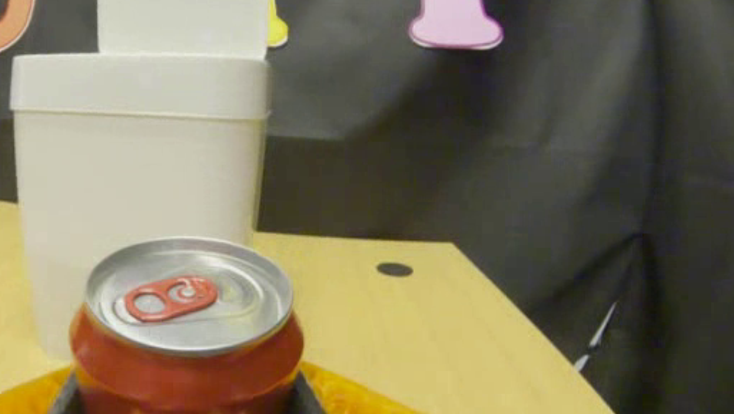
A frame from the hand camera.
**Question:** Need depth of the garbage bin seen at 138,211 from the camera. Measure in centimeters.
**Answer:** 29.4cm.

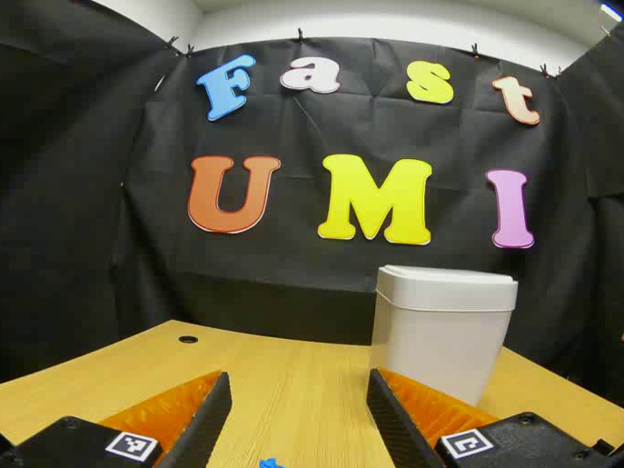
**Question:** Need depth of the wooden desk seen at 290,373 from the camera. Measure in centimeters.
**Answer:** 53.5cm.

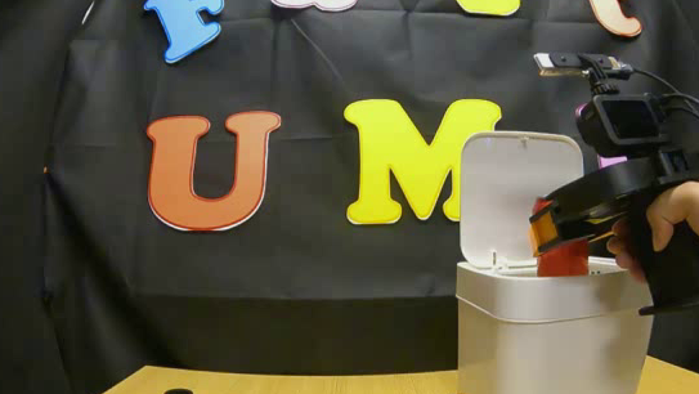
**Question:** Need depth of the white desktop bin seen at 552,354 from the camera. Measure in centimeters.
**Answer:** 30.3cm.

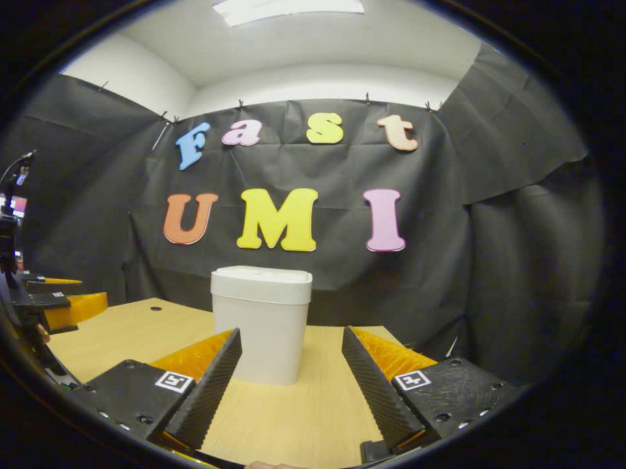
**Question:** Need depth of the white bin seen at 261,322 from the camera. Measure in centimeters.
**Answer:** 35.6cm.

